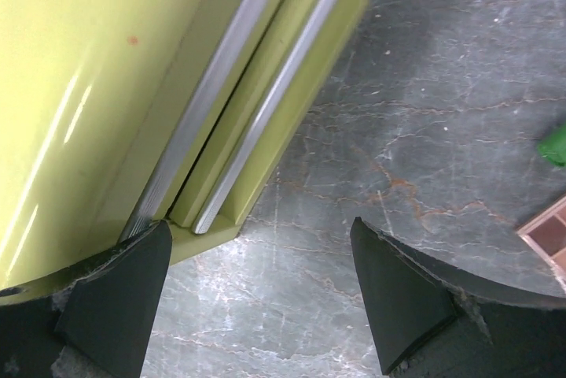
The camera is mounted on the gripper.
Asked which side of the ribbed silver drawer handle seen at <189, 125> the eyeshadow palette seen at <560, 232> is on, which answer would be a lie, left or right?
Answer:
left
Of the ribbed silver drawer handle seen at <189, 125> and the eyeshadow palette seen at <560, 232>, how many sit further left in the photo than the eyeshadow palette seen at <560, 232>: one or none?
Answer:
one
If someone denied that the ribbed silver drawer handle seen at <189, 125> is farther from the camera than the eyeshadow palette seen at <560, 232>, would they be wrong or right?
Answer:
right
